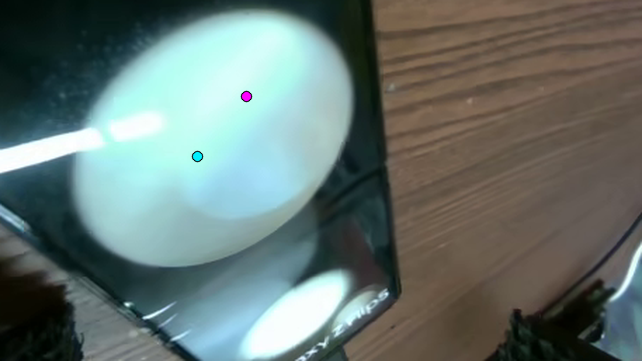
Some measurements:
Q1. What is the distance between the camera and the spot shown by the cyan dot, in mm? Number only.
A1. 86

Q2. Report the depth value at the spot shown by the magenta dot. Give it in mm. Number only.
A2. 85

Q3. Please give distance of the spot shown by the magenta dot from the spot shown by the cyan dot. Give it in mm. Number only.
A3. 15

